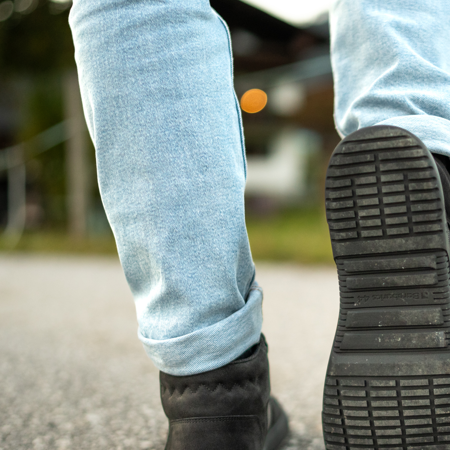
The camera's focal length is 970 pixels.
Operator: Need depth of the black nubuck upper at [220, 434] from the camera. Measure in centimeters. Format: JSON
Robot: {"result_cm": 74.2}
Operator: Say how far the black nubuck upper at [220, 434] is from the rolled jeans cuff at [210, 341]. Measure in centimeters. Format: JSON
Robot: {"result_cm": 7.3}
